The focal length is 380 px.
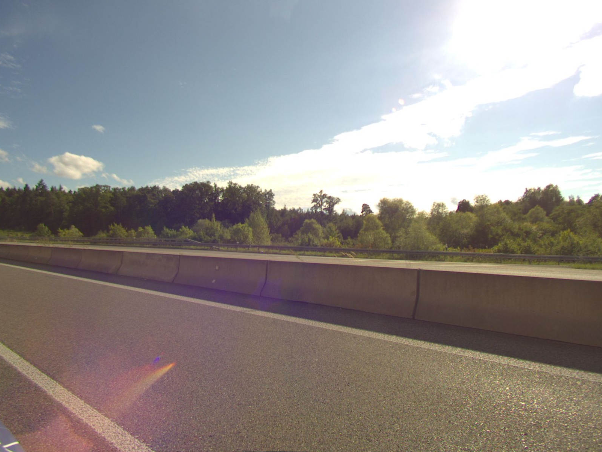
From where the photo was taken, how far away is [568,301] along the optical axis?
5173 mm

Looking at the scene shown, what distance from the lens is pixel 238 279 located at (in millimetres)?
9019

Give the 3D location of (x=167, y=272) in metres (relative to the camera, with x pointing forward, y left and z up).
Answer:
(10.95, 3.98, -1.33)

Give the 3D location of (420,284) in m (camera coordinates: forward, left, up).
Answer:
(6.39, -1.98, -0.94)

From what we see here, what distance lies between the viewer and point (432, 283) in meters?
6.26

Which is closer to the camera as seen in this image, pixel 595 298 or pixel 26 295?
pixel 595 298

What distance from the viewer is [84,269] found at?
46.7 feet

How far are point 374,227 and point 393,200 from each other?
9993 mm

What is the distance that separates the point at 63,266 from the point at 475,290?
16125mm

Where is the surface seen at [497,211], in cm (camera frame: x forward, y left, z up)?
(5525, -2787, 201)

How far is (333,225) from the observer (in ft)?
180

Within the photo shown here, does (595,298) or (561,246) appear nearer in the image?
(595,298)

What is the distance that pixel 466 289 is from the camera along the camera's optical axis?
5.98 meters

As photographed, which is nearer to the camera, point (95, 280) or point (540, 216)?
point (95, 280)

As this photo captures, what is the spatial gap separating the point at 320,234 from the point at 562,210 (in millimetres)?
34472

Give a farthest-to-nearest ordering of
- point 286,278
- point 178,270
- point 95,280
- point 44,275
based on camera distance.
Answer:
point 44,275, point 95,280, point 178,270, point 286,278

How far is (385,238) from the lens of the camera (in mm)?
38147

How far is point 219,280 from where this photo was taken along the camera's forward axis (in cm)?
945

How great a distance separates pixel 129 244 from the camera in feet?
166

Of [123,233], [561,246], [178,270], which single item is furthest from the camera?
[123,233]

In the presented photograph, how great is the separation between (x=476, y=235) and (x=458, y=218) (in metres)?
9.17

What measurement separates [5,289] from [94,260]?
4589 mm

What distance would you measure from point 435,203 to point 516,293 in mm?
68719
